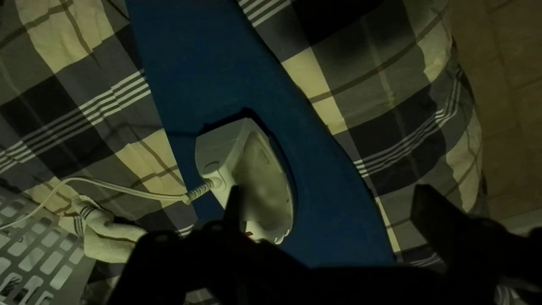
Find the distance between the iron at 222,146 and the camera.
41.6 centimetres, roughly.

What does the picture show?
A pale clothes iron with a cord lies on a blue strip over plaid fabric, with dark gripper jaws in the foreground.

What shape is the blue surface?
Long, tapering strip

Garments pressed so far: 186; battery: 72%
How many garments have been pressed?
186 garments

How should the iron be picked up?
Grip it by the handle, keep clear of the soleplate in case it's hot, and don't snag the cord.

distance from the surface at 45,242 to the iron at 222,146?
Straight line: 51.6 centimetres.

